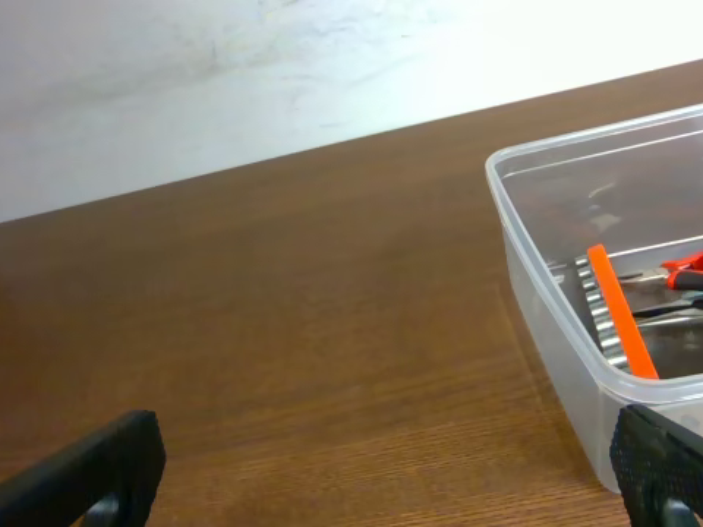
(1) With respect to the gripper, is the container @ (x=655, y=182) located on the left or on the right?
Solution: right
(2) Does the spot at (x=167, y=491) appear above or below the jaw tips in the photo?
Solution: In the photo, the spot at (x=167, y=491) is below the jaw tips.
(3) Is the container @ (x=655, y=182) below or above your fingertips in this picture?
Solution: The container @ (x=655, y=182) appears above the fingertips in the picture.
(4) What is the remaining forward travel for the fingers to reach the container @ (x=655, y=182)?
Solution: About 23.0 cm along the axis.
